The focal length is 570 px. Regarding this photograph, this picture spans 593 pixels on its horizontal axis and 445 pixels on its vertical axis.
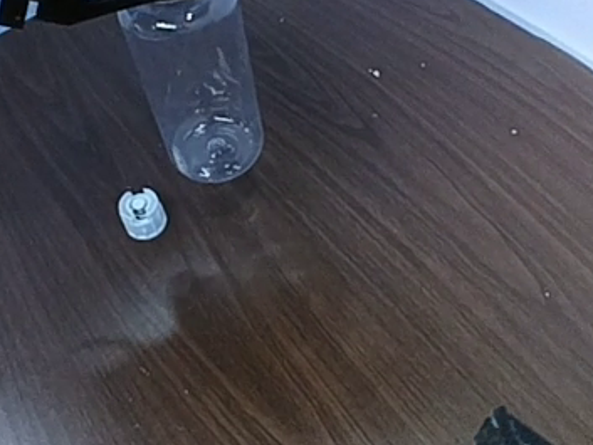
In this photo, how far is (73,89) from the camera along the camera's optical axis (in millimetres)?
525

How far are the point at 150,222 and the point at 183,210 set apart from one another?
33 millimetres

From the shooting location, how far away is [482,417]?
333 mm

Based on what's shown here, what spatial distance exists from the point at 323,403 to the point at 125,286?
0.535 feet

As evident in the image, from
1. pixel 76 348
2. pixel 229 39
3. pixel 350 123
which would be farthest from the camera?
pixel 350 123

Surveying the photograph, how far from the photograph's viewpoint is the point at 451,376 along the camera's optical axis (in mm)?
350

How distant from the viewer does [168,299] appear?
0.390 metres

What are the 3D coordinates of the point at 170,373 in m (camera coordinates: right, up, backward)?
(-0.080, -0.100, -0.359)

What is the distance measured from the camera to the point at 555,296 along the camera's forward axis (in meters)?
0.377

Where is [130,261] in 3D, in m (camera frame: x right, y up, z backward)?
(-0.122, -0.030, -0.409)

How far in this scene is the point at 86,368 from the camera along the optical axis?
1.183 ft

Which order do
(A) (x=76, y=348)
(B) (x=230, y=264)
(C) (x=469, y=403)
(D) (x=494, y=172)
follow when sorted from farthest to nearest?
(D) (x=494, y=172) > (B) (x=230, y=264) > (A) (x=76, y=348) > (C) (x=469, y=403)

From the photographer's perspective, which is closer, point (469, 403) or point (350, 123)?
point (469, 403)

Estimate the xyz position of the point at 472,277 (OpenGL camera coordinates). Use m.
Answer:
(0.124, -0.040, -0.390)

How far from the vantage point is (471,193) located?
1.415ft

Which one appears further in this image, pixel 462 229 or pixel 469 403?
pixel 462 229

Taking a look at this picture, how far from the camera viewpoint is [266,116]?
489 mm

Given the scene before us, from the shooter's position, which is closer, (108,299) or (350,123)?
(108,299)

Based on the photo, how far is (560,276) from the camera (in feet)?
1.263

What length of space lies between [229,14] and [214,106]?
6.2 cm

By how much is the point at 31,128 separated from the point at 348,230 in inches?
12.32

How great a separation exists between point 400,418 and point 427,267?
0.362 ft

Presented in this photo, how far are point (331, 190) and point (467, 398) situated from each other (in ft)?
0.615
